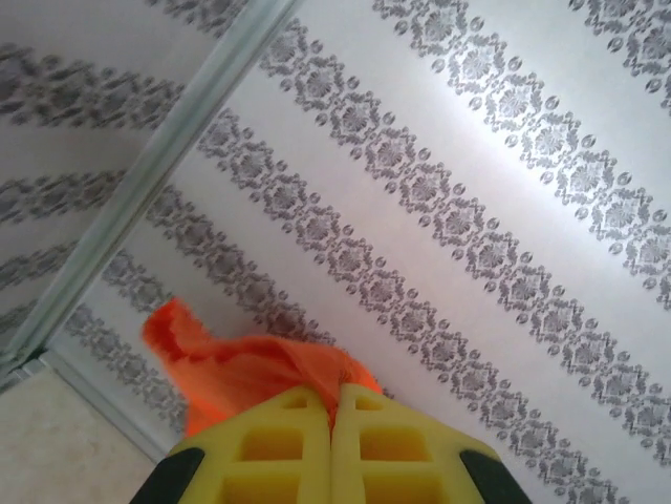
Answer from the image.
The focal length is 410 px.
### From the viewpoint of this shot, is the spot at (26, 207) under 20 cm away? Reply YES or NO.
NO

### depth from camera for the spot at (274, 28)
47.0 cm.

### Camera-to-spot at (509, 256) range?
It's roughly 50.6 cm from the lens.

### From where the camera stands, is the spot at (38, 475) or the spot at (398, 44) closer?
Pretty sure it's the spot at (398, 44).

